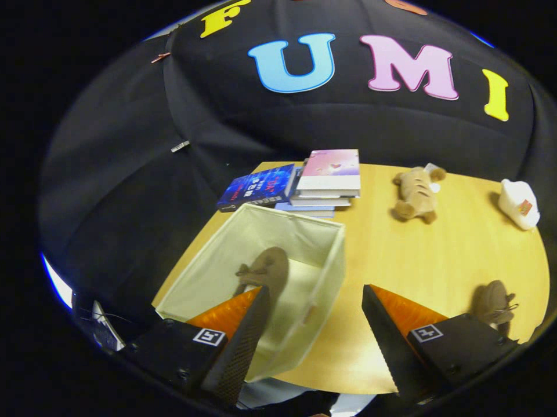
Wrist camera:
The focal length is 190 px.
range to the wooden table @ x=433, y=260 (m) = 0.298
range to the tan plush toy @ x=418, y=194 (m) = 0.387
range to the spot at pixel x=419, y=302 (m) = 0.244
